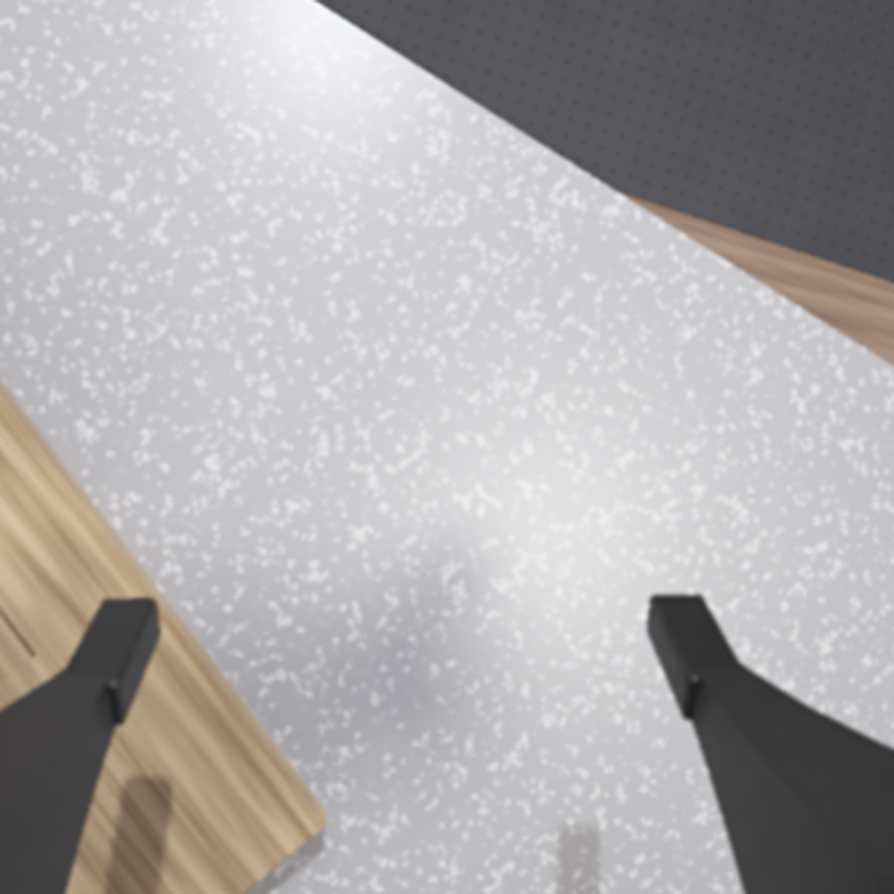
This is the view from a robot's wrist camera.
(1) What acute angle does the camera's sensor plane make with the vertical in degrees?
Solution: Approx. 80 deg
